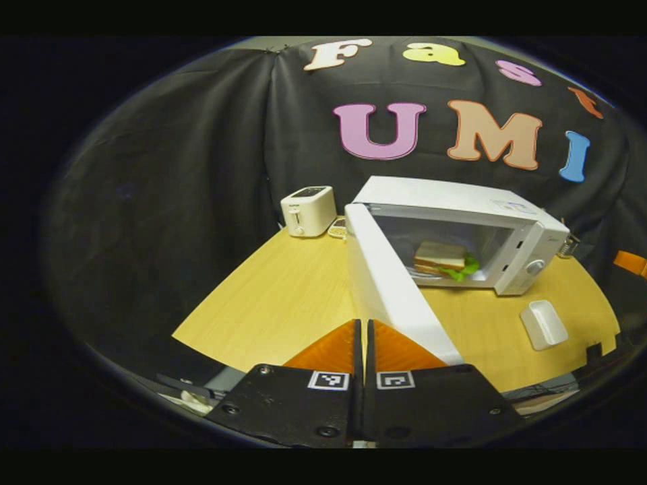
1. For this image, determine the depth of the wooden table @ column 282, row 303.
Depth: 43.0 cm.
2. How far from the camera would you say the sandwich @ column 441, row 259 is?
38.4 cm or so.
3. So how far away from us is the microwave oven @ column 465, row 229 in this picture?
Close to 43.7 cm.
4. What margin of depth does pixel column 445, row 122 have over pixel column 461, row 316?
17.4 cm, approximately.
5. Could you figure out which of pixel column 400, row 240 and the white toaster @ column 308, row 210 is farther away?
The white toaster @ column 308, row 210 is the more distant one.
